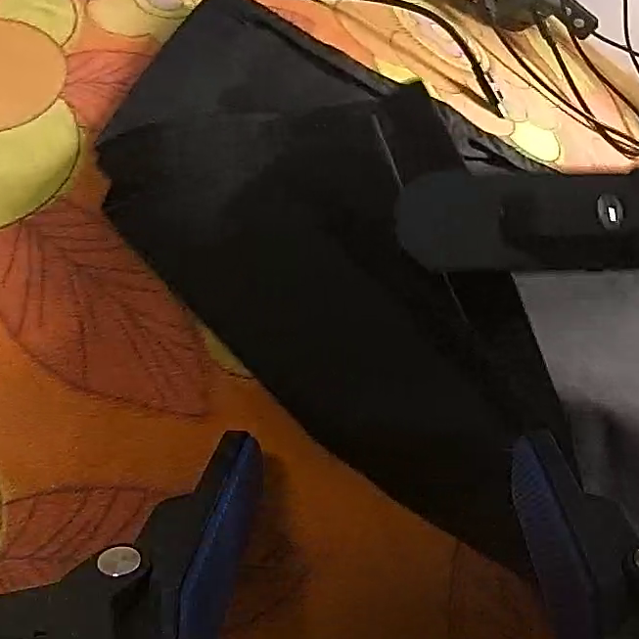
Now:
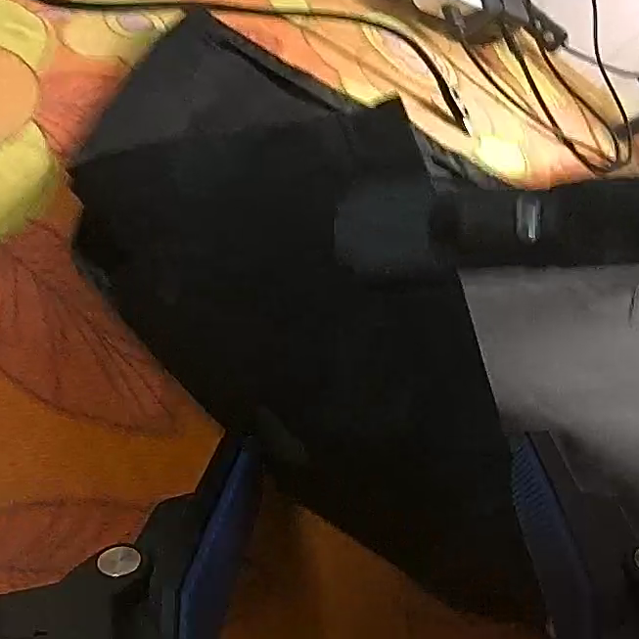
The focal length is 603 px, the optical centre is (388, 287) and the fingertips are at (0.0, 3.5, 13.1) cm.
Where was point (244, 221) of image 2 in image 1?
[278, 197]
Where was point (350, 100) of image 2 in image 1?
[386, 80]
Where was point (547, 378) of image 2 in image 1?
[590, 363]
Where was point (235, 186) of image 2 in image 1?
[268, 160]
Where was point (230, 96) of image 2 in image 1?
[265, 74]
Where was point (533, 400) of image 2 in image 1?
[578, 384]
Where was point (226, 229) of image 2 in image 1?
[260, 205]
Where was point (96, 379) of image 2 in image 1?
[127, 359]
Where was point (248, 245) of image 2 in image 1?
[283, 221]
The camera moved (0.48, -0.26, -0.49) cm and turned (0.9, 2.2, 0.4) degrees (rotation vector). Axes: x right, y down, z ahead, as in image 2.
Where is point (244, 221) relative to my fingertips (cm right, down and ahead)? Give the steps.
In image 1: (278, 197)
Lens distortion: too large to triangulate
Estimated depth ≈ 13.3 cm
Right of the camera = (x − centre x) × depth / focal length = (244 − 388) × 13.3 / 603 = -3.2 cm
Down from the camera = (y − centre y) × depth / focal length = (221 − 287) × 13.3 / 603 = -1.5 cm
From the fingertips = (right, down, depth) − fingertips = (-3.2, -1.5, 13.3) − (0.0, 3.5, 13.1) = (-3.2, -5.0, 0.2) cm
Between the fingers? no
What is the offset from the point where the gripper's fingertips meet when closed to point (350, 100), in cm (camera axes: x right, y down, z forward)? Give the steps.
In image 1: (386, 80)
Lens distortion: too large to triangulate
Estimated depth ≈ 24.0 cm
Right of the camera ≈ -1.5 cm
Down from the camera ≈ -7.7 cm
From the fingertips = (right, down, depth) − fingertips = (-1.5, -7.7, 24.0) − (0.0, 3.5, 13.1) = (-1.5, -11.2, 10.9) cm
Between the fingers? no
